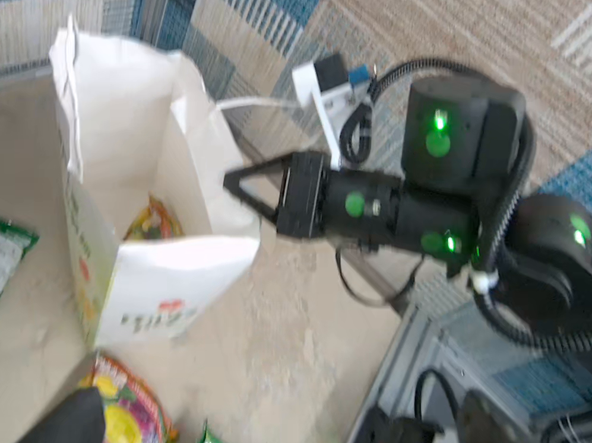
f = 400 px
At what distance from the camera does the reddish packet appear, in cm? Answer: 42.1
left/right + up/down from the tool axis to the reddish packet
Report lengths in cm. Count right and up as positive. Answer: [-14.9, -32.2]
